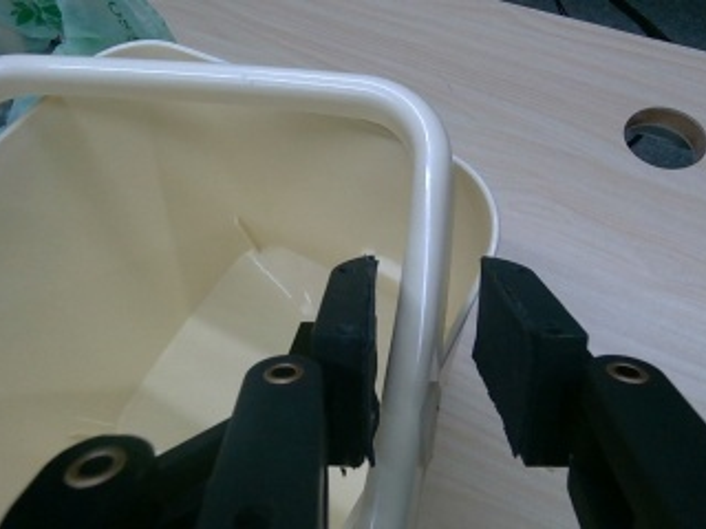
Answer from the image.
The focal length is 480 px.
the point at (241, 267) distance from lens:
28.7 cm
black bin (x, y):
not visible
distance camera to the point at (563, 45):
33.3 cm
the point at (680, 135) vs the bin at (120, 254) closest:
the bin at (120, 254)
